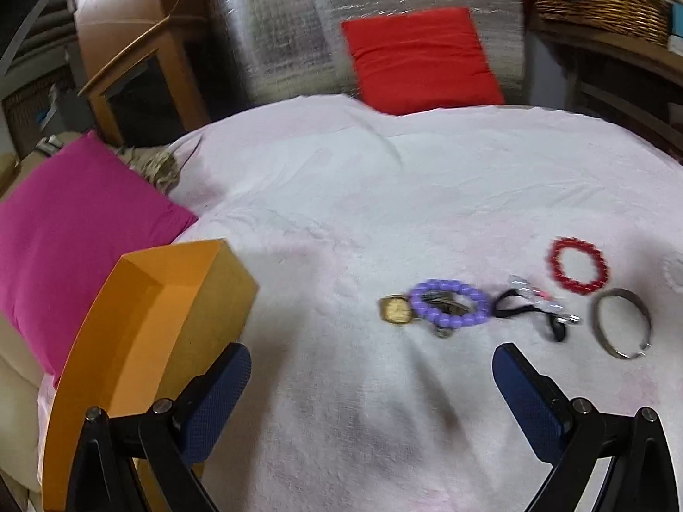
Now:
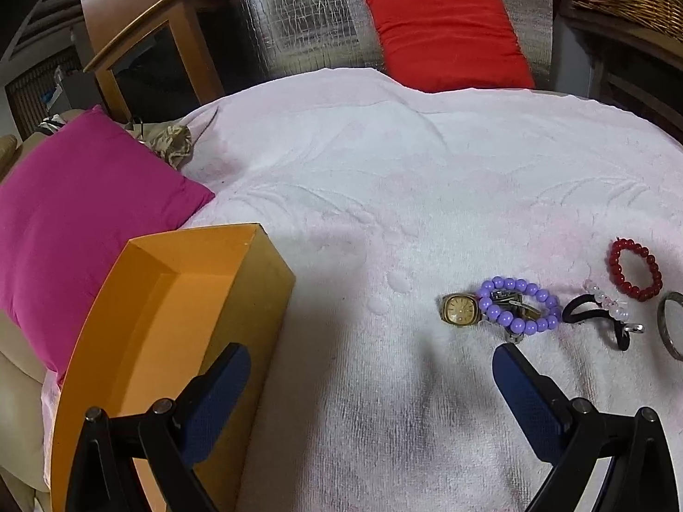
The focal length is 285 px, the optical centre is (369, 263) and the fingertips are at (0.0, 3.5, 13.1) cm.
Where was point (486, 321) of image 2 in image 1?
[418, 318]
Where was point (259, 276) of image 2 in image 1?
[225, 286]
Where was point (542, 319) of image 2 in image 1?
[468, 314]
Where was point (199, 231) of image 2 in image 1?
[177, 246]
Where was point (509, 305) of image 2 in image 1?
[440, 304]
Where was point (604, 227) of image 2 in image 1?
[546, 228]
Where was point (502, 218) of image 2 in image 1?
[441, 227]
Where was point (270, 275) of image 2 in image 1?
[234, 285]
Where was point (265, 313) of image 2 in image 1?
[229, 318]
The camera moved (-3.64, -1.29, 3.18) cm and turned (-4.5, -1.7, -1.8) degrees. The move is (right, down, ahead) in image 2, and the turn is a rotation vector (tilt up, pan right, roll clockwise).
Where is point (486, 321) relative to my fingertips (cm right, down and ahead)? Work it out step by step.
Match in image 1: (418, 318)
Lens distortion: too large to triangulate
Depth ≈ 17.8 cm
Right of the camera ≈ 7.9 cm
Down from the camera ≈ 3.9 cm
From the fingertips = (right, down, depth) - fingertips = (7.9, 3.9, 17.8) - (0.0, 3.5, 13.1) = (7.9, 0.4, 4.7) cm
Would the fingertips close on that exact spot? no
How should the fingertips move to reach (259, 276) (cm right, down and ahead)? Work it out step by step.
Match in image 1: (225, 286)
Lens distortion: too large to triangulate
Depth ≈ 17.3 cm
Right of the camera ≈ -7.0 cm
Down from the camera ≈ 0.9 cm
From the fingertips = (right, down, depth) - fingertips = (-7.0, 0.9, 17.3) - (0.0, 3.5, 13.1) = (-7.0, -2.6, 4.2) cm
Would the fingertips close on that exact spot? no
